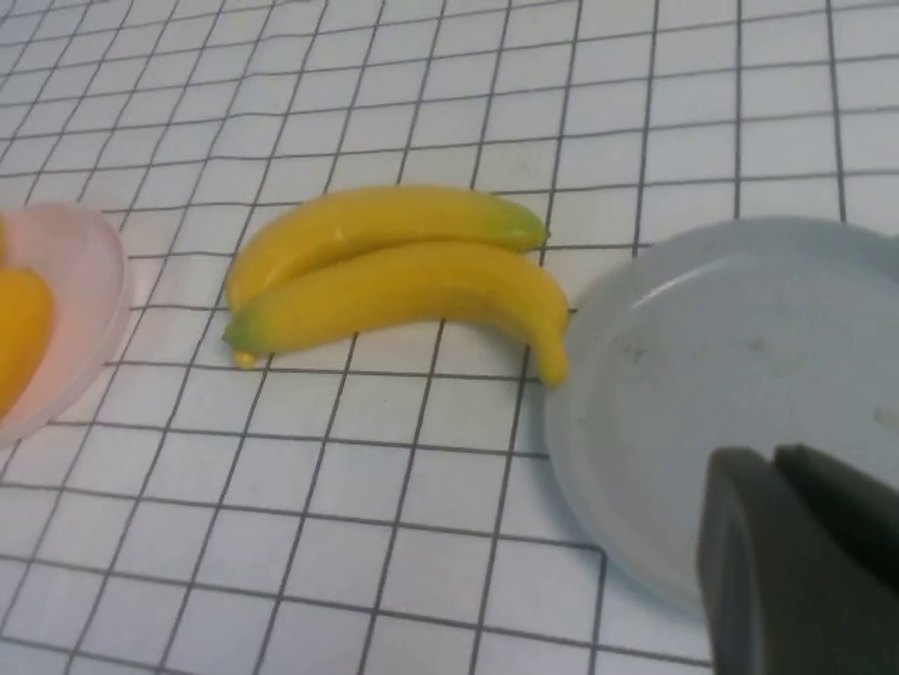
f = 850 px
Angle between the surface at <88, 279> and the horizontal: 4°
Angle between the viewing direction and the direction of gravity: 38°
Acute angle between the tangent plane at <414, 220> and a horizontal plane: 24°
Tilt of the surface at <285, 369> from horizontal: 0°
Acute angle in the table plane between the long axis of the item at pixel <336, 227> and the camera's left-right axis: 5°
